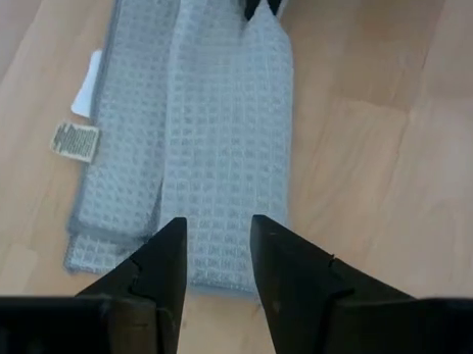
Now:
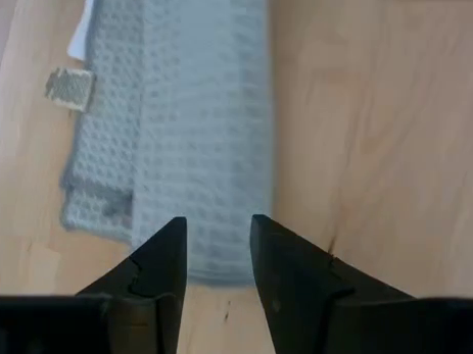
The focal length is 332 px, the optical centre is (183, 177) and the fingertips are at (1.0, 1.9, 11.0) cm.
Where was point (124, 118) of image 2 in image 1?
[129, 169]
